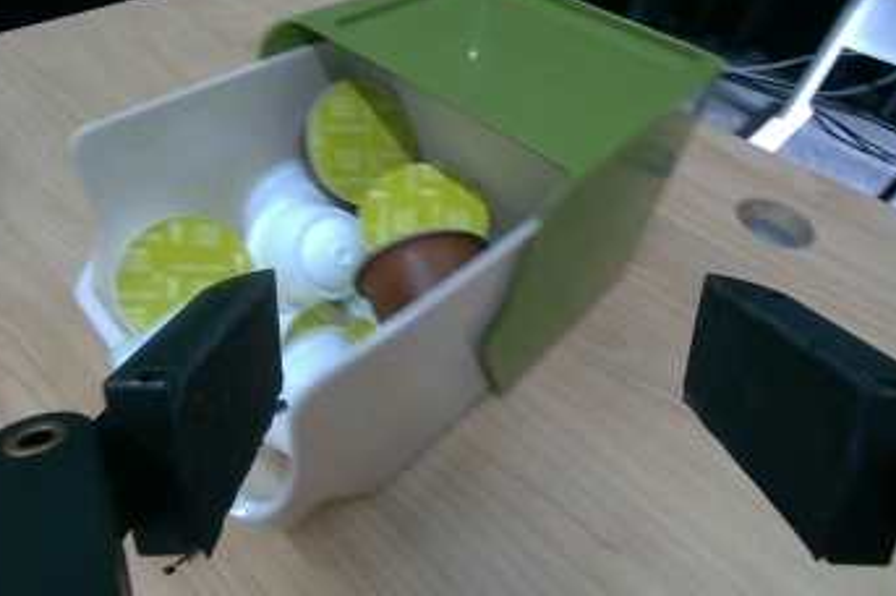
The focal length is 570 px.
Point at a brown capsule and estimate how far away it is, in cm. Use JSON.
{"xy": [419, 265], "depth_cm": 19.0}
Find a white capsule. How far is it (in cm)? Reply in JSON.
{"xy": [306, 249], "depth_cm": 22.2}
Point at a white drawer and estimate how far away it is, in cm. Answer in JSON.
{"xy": [398, 401], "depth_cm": 18.2}
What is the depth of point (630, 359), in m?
0.289
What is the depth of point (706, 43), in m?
2.063
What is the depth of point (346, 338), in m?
0.210
